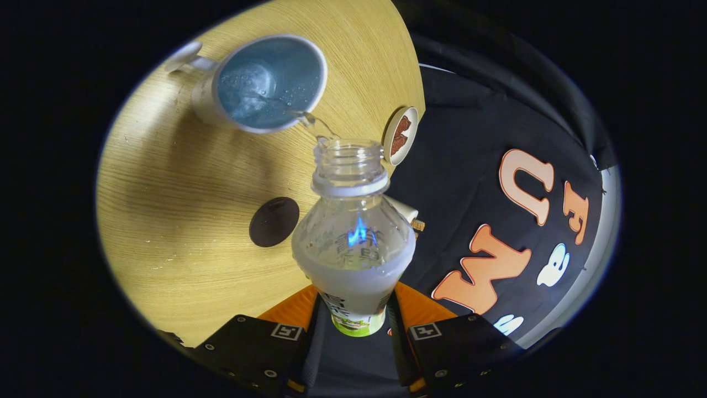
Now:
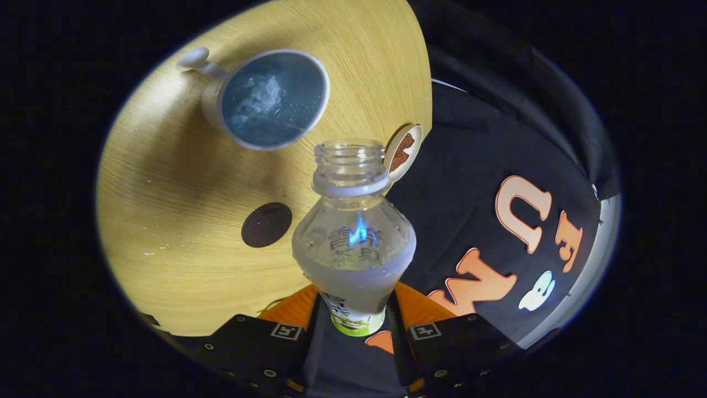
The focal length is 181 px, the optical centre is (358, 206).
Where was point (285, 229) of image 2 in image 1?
[294, 224]
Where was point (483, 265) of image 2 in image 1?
[496, 241]
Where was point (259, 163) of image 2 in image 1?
[260, 157]
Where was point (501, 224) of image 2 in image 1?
[508, 198]
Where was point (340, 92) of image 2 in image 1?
[332, 78]
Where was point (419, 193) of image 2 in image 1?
[422, 175]
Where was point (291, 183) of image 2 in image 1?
[295, 175]
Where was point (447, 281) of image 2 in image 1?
[462, 260]
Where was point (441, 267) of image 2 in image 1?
[453, 248]
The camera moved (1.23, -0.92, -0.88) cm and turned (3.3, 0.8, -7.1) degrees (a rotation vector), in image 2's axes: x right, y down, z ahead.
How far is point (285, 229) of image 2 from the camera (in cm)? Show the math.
Same point in image 1: (294, 224)
Lens distortion: small
Corrected for the turn = (294, 224) rotated by (-3.3, -0.8, 7.1) degrees = (288, 226)
Parallax in x = 288 − 285 = 3 px, too small to triangulate
Depth ≈ 32.8 cm
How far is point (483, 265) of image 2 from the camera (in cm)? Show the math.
Same point in image 1: (496, 241)
Lens distortion: too large to triangulate
Depth ≈ 51.2 cm
